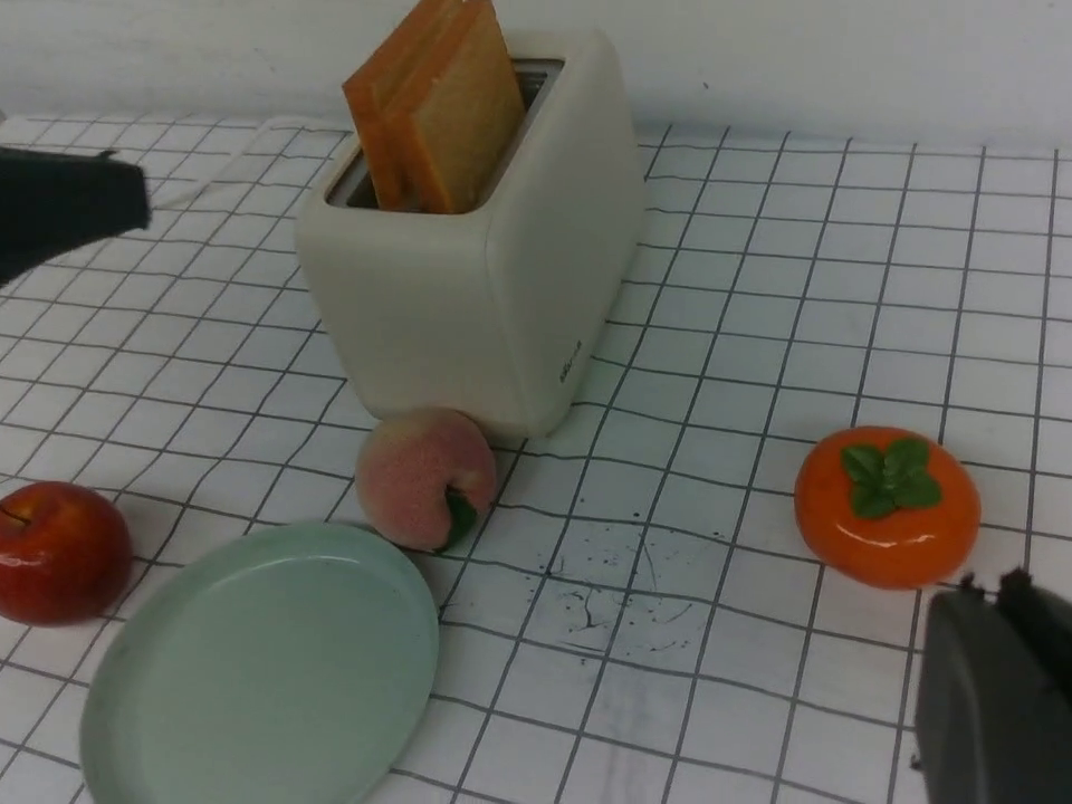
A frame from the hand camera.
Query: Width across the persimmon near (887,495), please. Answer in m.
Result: 0.087 m, roughly.
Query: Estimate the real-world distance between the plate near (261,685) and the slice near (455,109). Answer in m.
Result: About 0.316 m apart.
